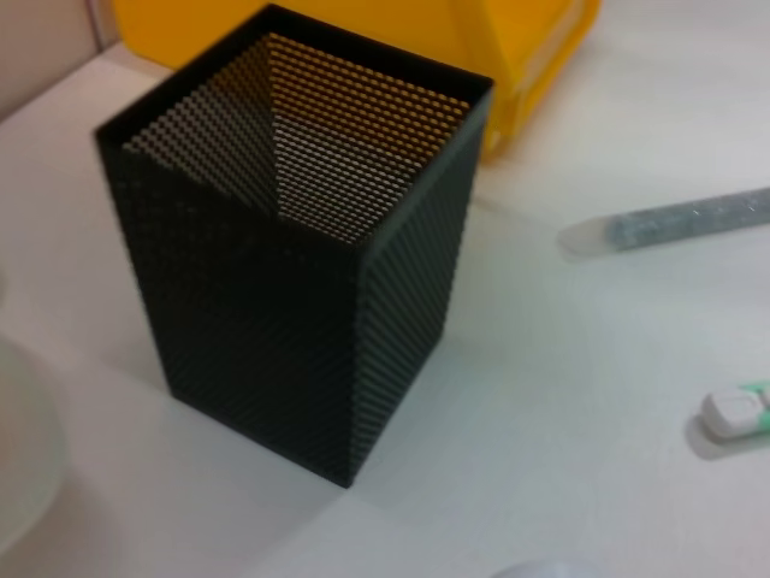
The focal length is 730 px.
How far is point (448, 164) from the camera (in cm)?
17.9
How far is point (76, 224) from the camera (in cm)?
29.9
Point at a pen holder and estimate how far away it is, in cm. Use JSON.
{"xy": [290, 180], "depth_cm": 24.6}
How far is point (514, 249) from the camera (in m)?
0.298
